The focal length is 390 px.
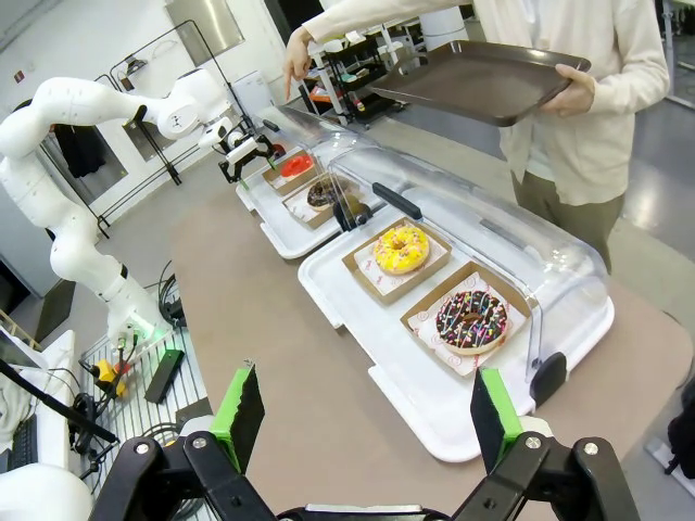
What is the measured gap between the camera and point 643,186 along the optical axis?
5.403ft

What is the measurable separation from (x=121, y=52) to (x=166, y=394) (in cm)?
371.8

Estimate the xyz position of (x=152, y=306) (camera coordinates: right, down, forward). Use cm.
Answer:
(-55.3, 10.5, 101.9)

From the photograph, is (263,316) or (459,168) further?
(459,168)

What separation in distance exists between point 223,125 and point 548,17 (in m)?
0.713

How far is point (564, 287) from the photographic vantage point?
0.334 meters

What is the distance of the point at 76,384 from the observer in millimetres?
957

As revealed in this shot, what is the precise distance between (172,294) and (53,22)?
3656 mm

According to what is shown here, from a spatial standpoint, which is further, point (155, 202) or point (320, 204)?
point (155, 202)

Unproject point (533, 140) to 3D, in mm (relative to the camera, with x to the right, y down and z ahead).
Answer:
(377, -262, 710)

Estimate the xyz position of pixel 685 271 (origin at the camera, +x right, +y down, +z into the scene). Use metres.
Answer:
(1.462, 0.011, 1.253)

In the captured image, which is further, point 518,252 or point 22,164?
point 22,164

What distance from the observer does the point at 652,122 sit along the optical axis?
194.2cm

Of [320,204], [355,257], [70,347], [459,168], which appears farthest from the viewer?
[459,168]

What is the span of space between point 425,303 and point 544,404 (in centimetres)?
21.8

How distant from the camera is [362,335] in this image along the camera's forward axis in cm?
57.5

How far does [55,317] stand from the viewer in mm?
2877

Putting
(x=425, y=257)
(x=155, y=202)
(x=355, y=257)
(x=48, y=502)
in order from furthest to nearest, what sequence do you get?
1. (x=155, y=202)
2. (x=355, y=257)
3. (x=425, y=257)
4. (x=48, y=502)

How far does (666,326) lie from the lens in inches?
15.58

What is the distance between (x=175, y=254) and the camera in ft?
3.248

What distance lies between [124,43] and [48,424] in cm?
367.8

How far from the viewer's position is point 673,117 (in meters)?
1.888

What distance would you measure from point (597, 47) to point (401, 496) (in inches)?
27.24
